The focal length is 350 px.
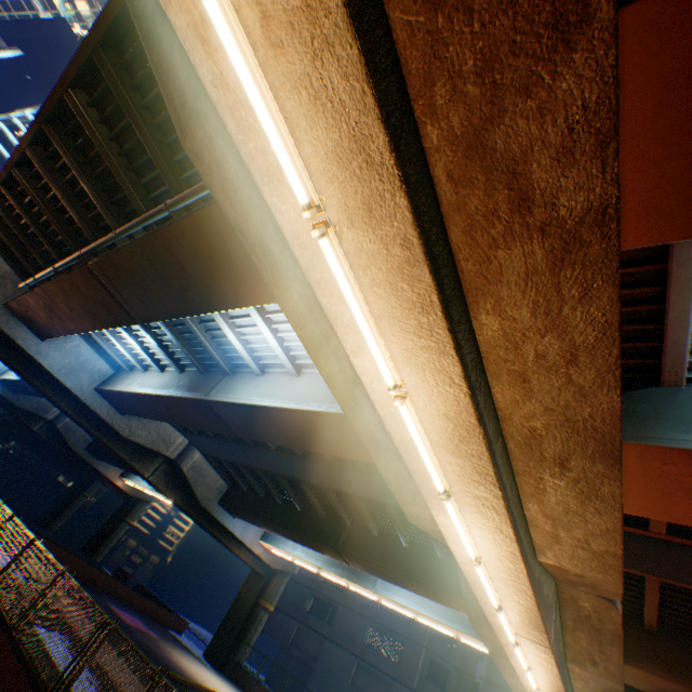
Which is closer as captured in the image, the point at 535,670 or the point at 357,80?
the point at 357,80

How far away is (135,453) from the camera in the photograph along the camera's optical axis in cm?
2131

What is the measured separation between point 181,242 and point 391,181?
5.72 m

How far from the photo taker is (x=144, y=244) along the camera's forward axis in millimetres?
7785

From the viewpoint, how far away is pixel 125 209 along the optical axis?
10031 mm

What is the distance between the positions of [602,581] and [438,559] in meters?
9.85

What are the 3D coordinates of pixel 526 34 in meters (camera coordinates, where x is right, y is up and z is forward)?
(1.28, 2.21, 2.45)

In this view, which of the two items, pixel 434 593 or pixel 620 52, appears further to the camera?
pixel 434 593

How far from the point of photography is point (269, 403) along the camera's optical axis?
10391mm

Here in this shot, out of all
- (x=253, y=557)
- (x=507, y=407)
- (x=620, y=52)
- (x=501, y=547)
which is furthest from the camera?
(x=253, y=557)

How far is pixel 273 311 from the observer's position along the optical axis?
9898 millimetres

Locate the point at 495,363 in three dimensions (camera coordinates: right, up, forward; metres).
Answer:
(1.94, -0.23, 4.47)

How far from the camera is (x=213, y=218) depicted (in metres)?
6.26

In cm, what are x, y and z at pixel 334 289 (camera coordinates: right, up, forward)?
(-13, 66, 402)

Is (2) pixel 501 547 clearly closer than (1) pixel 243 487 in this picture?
Yes

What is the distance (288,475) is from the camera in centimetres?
1856

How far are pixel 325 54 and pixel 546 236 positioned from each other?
7.91 ft

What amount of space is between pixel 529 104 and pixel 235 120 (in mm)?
2511

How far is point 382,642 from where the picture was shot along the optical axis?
3225 centimetres

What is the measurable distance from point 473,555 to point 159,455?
21535 mm

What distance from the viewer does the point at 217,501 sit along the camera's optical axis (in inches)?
949

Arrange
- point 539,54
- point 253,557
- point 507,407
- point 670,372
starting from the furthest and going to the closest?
1. point 253,557
2. point 670,372
3. point 507,407
4. point 539,54

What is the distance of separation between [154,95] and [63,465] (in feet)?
277
